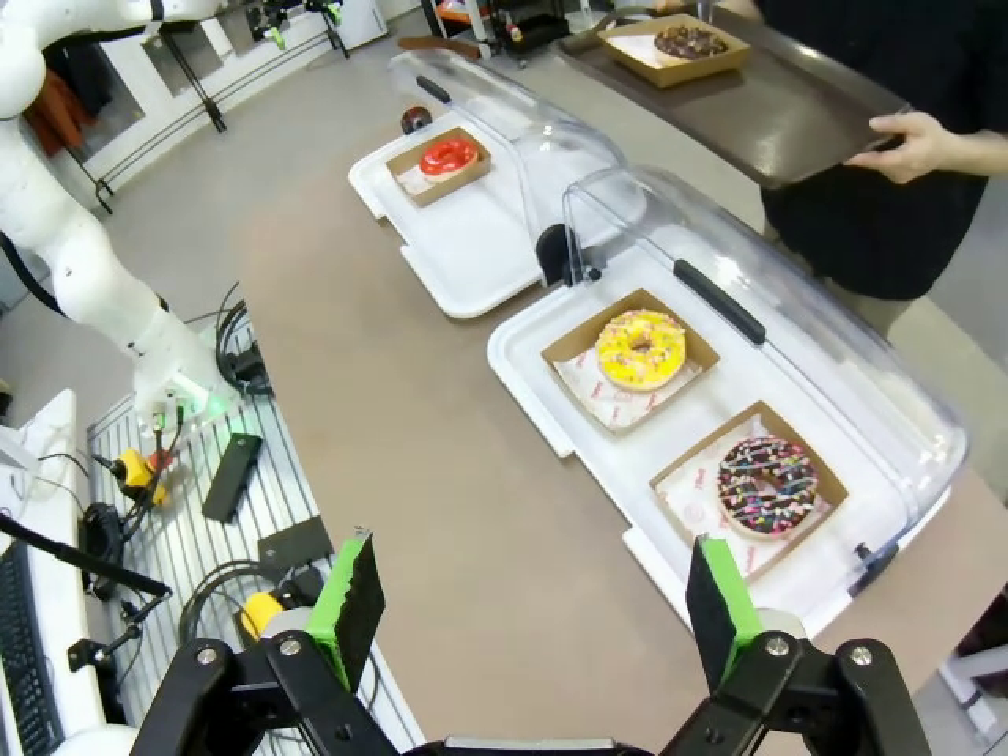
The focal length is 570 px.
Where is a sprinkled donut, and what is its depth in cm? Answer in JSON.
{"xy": [767, 481], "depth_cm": 46.9}
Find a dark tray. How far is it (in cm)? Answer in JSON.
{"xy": [785, 118], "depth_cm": 47.3}
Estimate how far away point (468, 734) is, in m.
0.450
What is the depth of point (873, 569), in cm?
39.4
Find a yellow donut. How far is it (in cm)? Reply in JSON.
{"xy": [641, 345], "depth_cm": 58.6}
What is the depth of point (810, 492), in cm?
45.4
